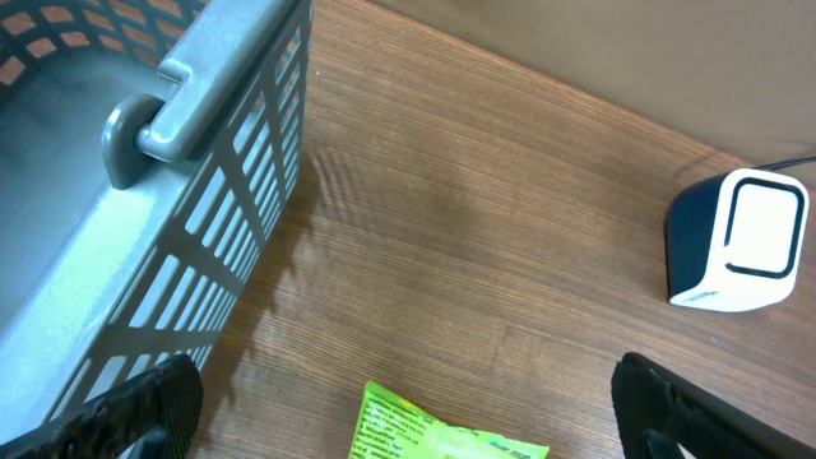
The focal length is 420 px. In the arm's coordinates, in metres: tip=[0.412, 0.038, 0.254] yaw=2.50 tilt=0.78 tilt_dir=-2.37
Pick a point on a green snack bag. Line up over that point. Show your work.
Green snack bag: pixel (400, 432)
Spot straight below the gripper: (357, 367)
Error right in the image ≈ 0.033 m
Error up in the image ≈ -0.046 m
Image right, in the arm's axes = (cos(yaw), sin(yaw)) = (cos(2.50), sin(2.50)) = (-0.801, 0.598)
Image up, in the arm's axes = (-sin(yaw), cos(yaw)) = (-0.598, -0.801)
Move = error right * image right + error up * image up = 0.033 * (-0.801, 0.598) + (-0.046) * (-0.598, -0.801) = (0.001, 0.057) m
Goal = tip + move = (0.412, 0.038) + (0.001, 0.057) = (0.413, 0.095) m
Distance to move = sqrt(0.001^2 + 0.057^2) = 0.057 m
Lined up before moving (within 0.02 m)? 0.057 >= 0.02, so no
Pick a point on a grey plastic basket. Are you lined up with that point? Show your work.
Grey plastic basket: pixel (151, 154)
Spot straight below the gripper: (357, 367)
Error right in the image ≈ -0.073 m
Error up in the image ≈ 0.059 m
Image right, in the arm's axes = (cos(yaw), sin(yaw)) = (cos(2.50), sin(2.50)) = (-0.801, 0.598)
Image up, in the arm's axes = (-sin(yaw), cos(yaw)) = (-0.598, -0.801)
Move = error right * image right + error up * image up = -0.073 * (-0.801, 0.598) + 0.059 * (-0.598, -0.801) = (0.023, -0.091) m
Goal = tip + move = (0.412, 0.038) + (0.023, -0.091) = (0.435, -0.053) m
Distance to move = sqrt(0.023^2 + (-0.091)^2) = 0.094 m
Lined up (within 0.02 m)? 0.094 >= 0.02, so no
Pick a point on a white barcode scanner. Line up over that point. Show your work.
White barcode scanner: pixel (737, 216)
Spot straight below the gripper: (357, 367)
Error right in the image ≈ 0.319 m
Error up in the image ≈ 0.129 m
Image right, in the arm's axes = (cos(yaw), sin(yaw)) = (cos(2.50), sin(2.50)) = (-0.801, 0.598)
Image up, in the arm's axes = (-sin(yaw), cos(yaw)) = (-0.598, -0.801)
Move = error right * image right + error up * image up = 0.319 * (-0.801, 0.598) + 0.129 * (-0.598, -0.801) = (-0.333, 0.087) m
Goal = tip + move = (0.412, 0.038) + (-0.333, 0.087) = (0.079, 0.125) m
Distance to move = sqrt((-0.333)^2 + 0.087^2) = 0.344 m
Lined up before moving (within 0.02 m)? 0.344 >= 0.02, so no
